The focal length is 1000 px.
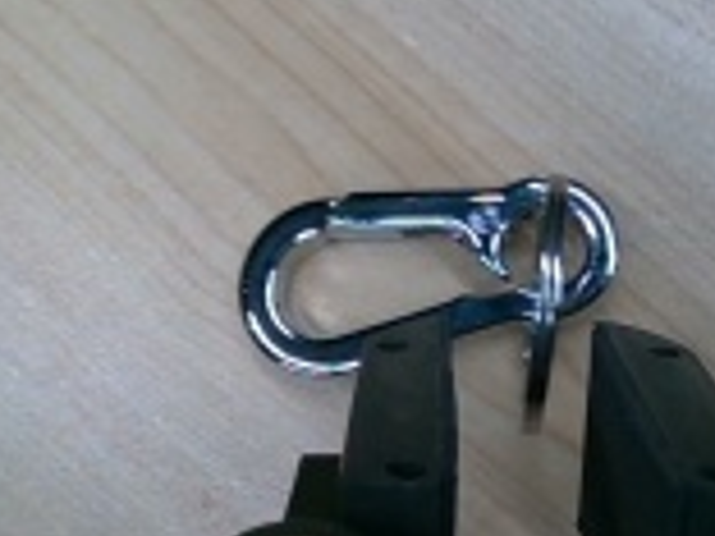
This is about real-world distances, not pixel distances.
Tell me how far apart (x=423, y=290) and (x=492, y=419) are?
0.019m

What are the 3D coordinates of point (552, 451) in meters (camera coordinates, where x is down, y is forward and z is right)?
(0.024, 0.125, 0.025)

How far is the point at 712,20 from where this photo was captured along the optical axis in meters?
0.129

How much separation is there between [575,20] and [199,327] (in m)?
0.064

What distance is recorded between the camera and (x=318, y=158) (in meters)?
0.136

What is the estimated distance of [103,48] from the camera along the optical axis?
0.475ft

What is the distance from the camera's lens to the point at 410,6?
137mm

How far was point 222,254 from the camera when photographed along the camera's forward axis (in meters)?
0.137

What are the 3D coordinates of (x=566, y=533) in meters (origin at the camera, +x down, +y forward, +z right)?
(0.034, 0.123, 0.027)

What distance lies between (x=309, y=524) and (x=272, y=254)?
0.208ft

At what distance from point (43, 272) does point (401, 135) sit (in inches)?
2.08

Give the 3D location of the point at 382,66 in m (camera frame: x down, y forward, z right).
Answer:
(-0.027, 0.136, 0.004)

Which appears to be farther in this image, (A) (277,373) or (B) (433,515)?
(A) (277,373)

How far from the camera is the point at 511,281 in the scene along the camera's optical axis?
129 millimetres

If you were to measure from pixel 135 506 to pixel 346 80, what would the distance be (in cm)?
6.4

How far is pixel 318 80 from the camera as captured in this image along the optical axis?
5.43 inches

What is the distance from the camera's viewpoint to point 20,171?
145 mm

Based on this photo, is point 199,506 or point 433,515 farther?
point 199,506

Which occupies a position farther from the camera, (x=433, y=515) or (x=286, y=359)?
(x=286, y=359)

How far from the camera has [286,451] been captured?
0.132m
